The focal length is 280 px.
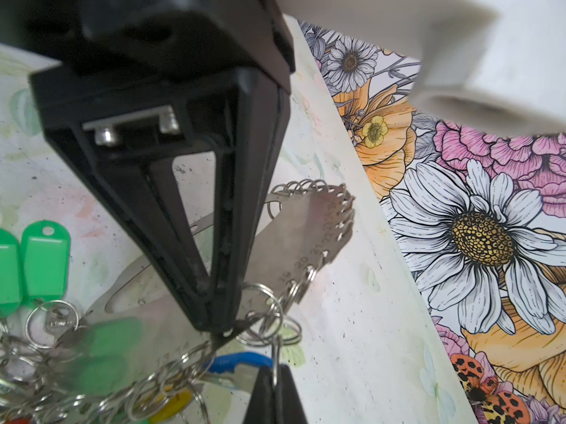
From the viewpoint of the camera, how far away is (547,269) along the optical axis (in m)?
0.476

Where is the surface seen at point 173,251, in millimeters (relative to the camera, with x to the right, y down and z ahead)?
(-38, 13, 94)

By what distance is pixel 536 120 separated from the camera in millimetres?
64

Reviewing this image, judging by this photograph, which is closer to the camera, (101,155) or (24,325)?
(101,155)

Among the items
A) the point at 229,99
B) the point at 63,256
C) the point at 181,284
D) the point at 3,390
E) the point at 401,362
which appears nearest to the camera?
the point at 229,99

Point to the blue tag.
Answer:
(236, 360)

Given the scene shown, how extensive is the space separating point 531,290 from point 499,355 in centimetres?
12.7

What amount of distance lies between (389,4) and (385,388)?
385 millimetres

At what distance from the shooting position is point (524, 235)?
1.617 feet

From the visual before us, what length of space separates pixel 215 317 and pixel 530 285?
0.599m

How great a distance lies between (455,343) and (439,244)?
18.6 cm

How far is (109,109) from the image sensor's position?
7.0 cm

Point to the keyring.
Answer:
(297, 234)

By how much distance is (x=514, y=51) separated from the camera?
5.8 cm

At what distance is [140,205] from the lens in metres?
0.090

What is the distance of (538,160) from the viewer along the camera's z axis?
0.479 m

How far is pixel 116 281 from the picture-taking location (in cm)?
17.8

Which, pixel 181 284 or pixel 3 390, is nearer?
pixel 181 284

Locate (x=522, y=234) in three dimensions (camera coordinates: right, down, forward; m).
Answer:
(0.408, 0.037, 0.494)
